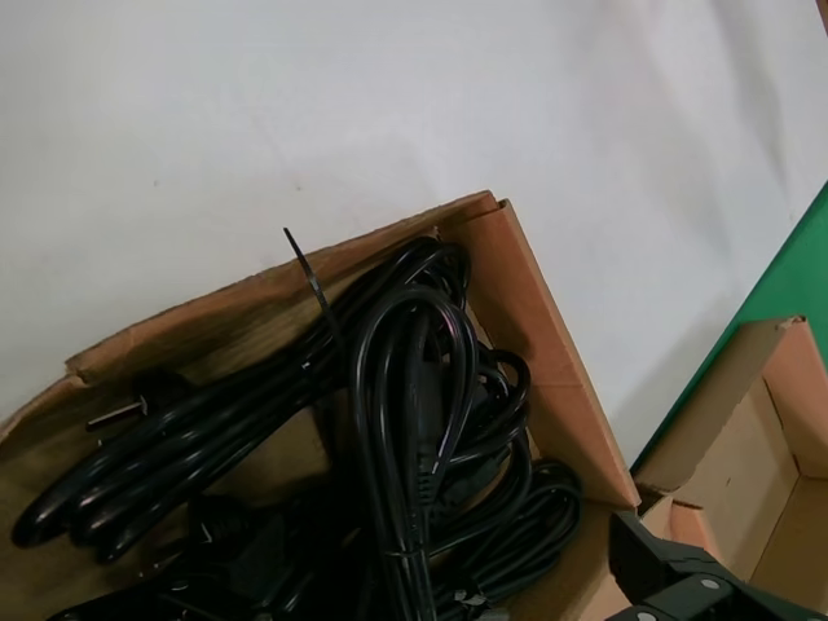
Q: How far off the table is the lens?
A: ~22.2 cm
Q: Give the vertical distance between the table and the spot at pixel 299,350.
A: ~2.0 cm
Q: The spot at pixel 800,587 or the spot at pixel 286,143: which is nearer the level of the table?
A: the spot at pixel 286,143
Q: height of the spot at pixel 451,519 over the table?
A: ~2.2 cm
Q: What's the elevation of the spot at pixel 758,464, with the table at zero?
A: ~0.0 cm
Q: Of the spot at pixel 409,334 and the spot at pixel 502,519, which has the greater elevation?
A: the spot at pixel 409,334
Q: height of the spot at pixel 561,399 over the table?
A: ~4.0 cm
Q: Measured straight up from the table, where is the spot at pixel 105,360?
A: ~3.9 cm
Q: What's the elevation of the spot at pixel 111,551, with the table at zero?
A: ~1.7 cm
